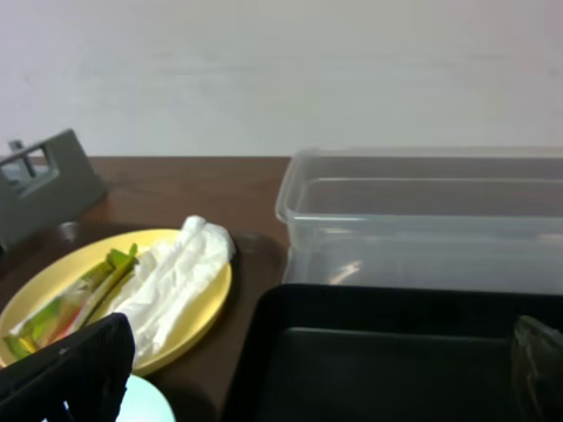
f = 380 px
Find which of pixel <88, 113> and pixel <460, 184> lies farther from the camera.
Pixel <88, 113> is further away.

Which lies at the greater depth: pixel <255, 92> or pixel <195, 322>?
That's pixel <255, 92>.

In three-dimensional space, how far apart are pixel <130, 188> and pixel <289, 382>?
approx 404 mm

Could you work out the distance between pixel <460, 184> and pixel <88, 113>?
Best guess: 586 mm.

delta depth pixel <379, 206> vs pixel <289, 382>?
I'd say 111 mm.

